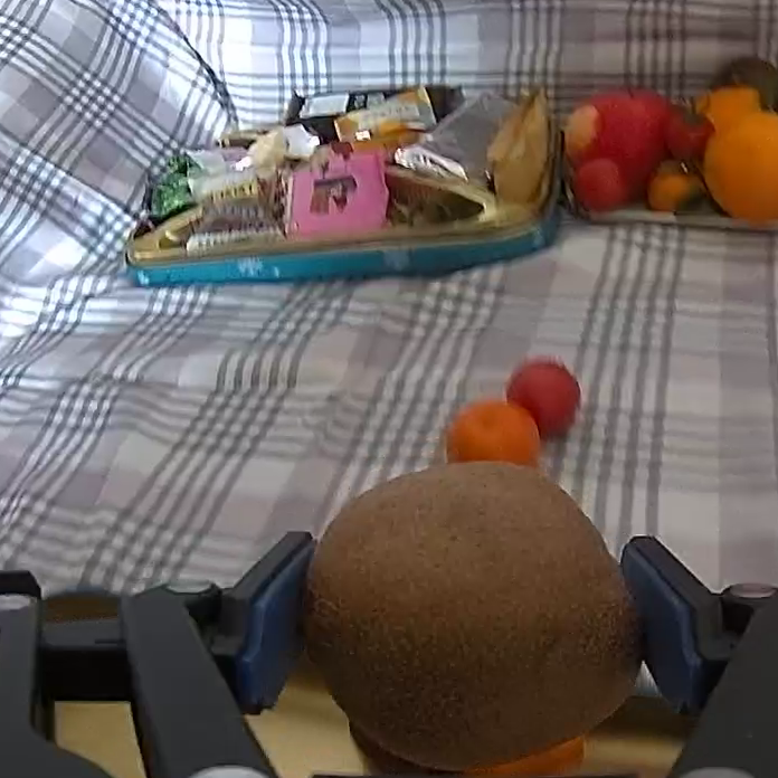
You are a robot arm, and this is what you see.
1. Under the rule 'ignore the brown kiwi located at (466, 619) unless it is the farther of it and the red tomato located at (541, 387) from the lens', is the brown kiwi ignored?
yes
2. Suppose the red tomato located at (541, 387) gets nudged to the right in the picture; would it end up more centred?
no
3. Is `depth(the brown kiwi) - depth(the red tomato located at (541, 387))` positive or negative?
negative
